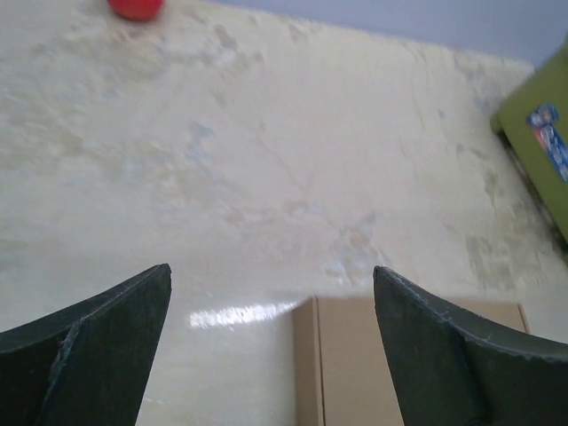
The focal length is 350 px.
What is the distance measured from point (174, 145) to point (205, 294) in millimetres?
180

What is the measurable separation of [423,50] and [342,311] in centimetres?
56.9

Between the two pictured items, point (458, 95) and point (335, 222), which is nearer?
point (335, 222)

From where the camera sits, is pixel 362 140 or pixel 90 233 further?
pixel 362 140

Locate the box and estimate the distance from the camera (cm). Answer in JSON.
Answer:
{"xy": [353, 364], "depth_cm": 30.9}

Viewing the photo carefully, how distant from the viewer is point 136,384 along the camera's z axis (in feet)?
0.371

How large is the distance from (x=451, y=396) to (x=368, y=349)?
257 mm

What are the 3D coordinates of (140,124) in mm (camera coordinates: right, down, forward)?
(-177, -108, 408)

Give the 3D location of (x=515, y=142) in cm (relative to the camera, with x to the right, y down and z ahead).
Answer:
(38.1, -12.4, 57.9)

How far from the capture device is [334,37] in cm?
59.0

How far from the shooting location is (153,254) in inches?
13.92

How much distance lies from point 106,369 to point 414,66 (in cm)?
68.3

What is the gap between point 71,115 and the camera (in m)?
0.386

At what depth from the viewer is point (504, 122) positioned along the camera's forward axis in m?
0.591

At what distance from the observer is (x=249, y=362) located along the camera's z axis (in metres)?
0.341

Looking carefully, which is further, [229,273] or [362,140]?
[362,140]

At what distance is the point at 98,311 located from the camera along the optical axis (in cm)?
9.3

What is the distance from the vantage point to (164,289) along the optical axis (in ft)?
0.461
